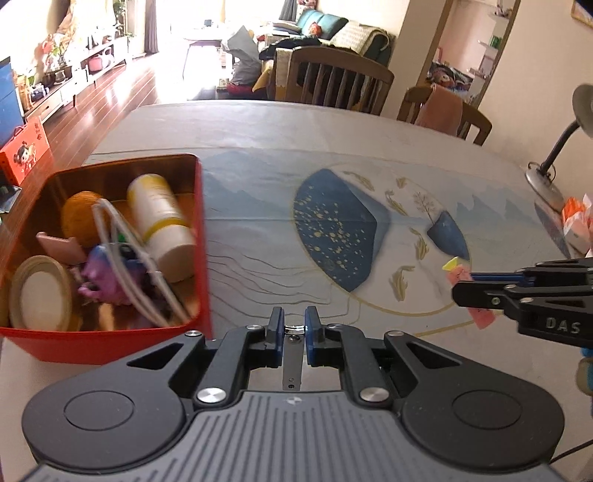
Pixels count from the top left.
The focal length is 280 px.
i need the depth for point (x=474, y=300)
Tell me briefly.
6.4 inches, roughly.
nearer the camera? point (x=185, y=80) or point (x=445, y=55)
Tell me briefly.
Point (x=185, y=80), it seems.
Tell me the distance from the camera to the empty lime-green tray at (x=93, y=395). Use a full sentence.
I can't answer that: there isn't an empty lime-green tray in the photo.
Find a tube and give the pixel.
(x=460, y=272)
